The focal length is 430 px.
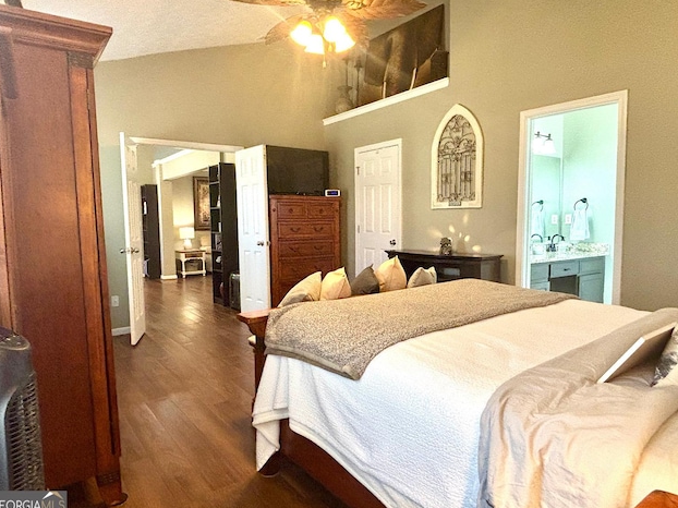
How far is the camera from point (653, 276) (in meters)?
3.23

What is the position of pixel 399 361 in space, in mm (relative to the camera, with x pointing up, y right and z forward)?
(-360, 203, 1444)

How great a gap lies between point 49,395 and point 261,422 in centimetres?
87

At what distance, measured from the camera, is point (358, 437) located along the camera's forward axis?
152 cm

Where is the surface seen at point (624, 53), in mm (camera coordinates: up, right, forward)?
(1523, 2169, 3287)

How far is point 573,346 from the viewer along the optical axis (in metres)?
1.58

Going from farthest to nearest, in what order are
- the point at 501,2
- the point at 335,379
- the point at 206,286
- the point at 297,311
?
the point at 206,286 → the point at 501,2 → the point at 297,311 → the point at 335,379

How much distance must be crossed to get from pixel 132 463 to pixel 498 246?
3524 millimetres

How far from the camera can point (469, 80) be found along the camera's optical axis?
4395 millimetres

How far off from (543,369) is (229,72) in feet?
17.5

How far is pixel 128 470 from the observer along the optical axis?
217 cm

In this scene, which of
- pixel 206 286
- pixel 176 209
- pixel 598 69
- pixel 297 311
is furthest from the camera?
pixel 176 209

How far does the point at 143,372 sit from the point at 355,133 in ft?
13.0

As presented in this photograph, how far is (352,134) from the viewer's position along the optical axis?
233 inches

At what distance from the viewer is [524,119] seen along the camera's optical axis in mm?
3949

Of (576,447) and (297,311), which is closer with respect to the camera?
(576,447)

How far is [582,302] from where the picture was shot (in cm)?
232

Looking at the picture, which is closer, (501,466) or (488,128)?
(501,466)

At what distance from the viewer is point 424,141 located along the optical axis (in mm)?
4920

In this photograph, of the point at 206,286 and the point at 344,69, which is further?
the point at 206,286

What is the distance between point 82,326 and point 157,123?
380 cm

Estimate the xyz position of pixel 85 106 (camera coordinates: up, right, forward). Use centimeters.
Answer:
(59, -102, 173)

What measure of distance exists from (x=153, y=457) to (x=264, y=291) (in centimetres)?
308
